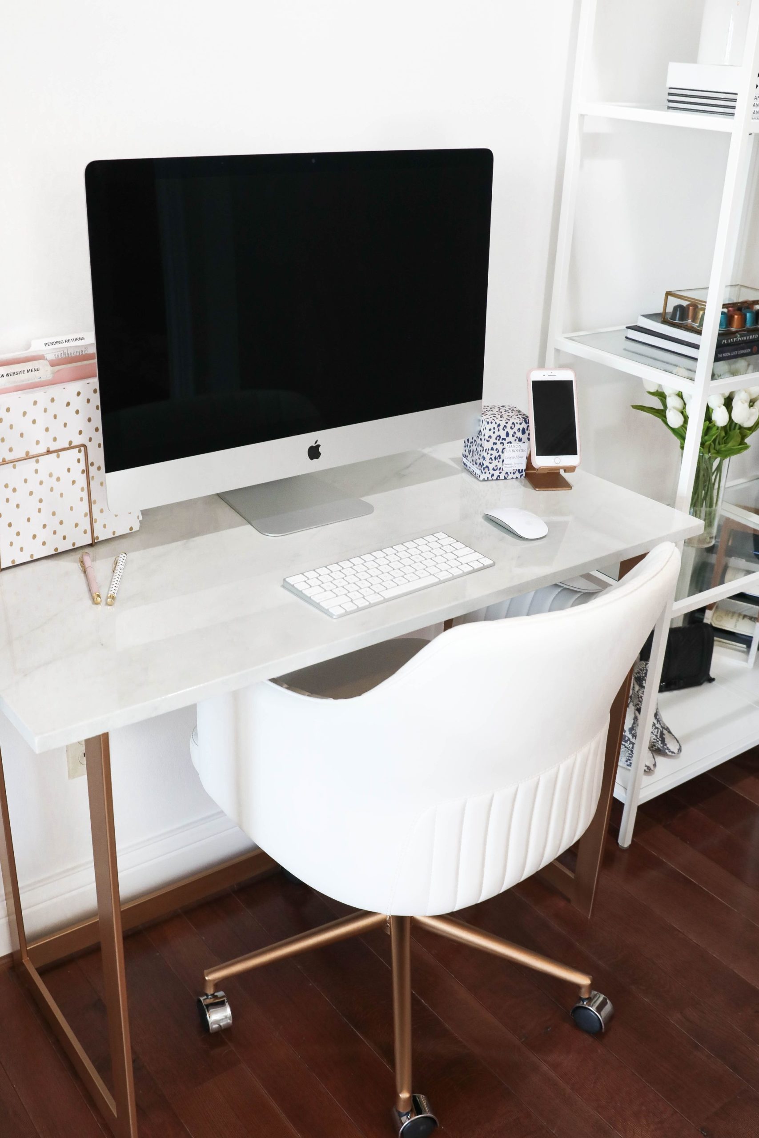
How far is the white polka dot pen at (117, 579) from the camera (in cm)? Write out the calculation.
Edges: (122, 552), (108, 606)
Actual size across the line of sight ≈ 7.6 cm
Size in pixels = √((122 − 108)² + (606 − 552)²) = 56 px
Focal length ≈ 1040 px
Depth = focal length × actual size ÷ size in pixels = 1040 × 7.6 ÷ 56 = 141.1 cm
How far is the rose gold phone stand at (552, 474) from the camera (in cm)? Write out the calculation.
Edges: (524, 473), (572, 486)
Actual size across the line of sight ≈ 8.5 cm
Size in pixels = √((572 − 524)² + (486 − 473)²) = 50 px
Depth = focal length × actual size ÷ size in pixels = 1040 × 8.5 ÷ 50 = 176.8 cm
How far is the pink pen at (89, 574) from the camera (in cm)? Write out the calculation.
Edges: (82, 551), (97, 605)
Actual size across the line of sight ≈ 7.5 cm
Size in pixels = √((97 − 82)² + (605 − 551)²) = 56 px
Depth = focal length × actual size ÷ size in pixels = 1040 × 7.5 ÷ 56 = 139.3 cm
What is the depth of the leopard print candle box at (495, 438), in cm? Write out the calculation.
Edges: (495, 405), (495, 480)
Actual size across the line of sight ≈ 12.8 cm
Size in pixels = 480 − 405 = 75 px
Depth = focal length × actual size ÷ size in pixels = 1040 × 12.8 ÷ 75 = 177.5 cm
